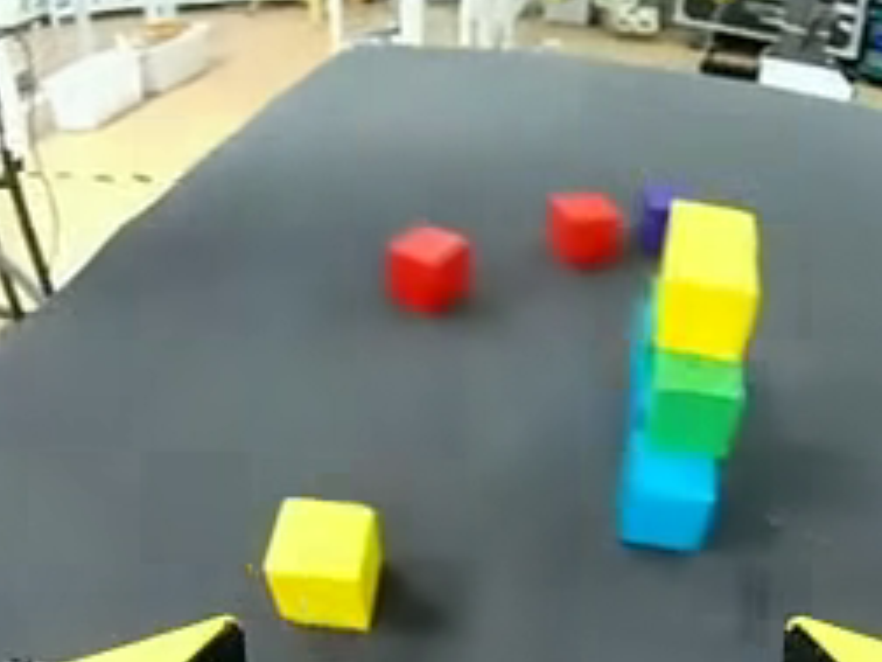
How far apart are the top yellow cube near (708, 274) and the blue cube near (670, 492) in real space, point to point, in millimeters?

76 millimeters

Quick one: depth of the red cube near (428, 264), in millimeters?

355 millimeters

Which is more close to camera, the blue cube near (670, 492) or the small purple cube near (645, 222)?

The blue cube

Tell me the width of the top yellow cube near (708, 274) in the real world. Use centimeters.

3.2 centimeters

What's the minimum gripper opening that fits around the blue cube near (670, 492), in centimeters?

3.4 centimeters

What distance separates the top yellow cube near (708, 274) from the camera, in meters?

0.245 meters

